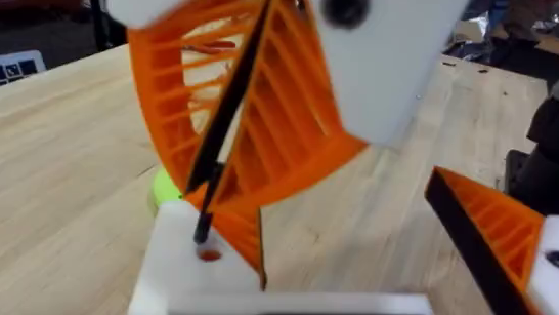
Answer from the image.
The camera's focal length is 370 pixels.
Guess how far the spot at pixel (129, 76) is from the lens. Answer in centimeters.
Answer:
approximately 62.5 cm
Which one's nearer, the spot at pixel (484, 196) or the spot at pixel (105, 259)?
Answer:
the spot at pixel (484, 196)
Where along the depth axis is the spot at pixel (61, 10), counting from the camera (centimeters)?
Answer:
approximately 356.4 cm
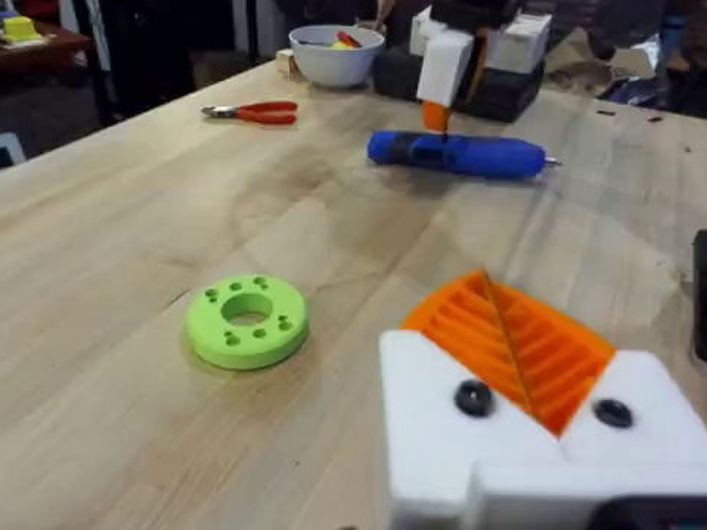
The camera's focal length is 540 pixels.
Guess how far the spot at pixel (76, 39) is from the lens. Answer in centimeters.
Answer:
approximately 145.6 cm
Which one's nearer, the spot at pixel (101, 171) or the spot at pixel (142, 495)?
Answer:
the spot at pixel (142, 495)
Where along the depth axis is the spot at pixel (295, 365), counting from the camera (centimeters)?
Answer:
approximately 38.2 cm
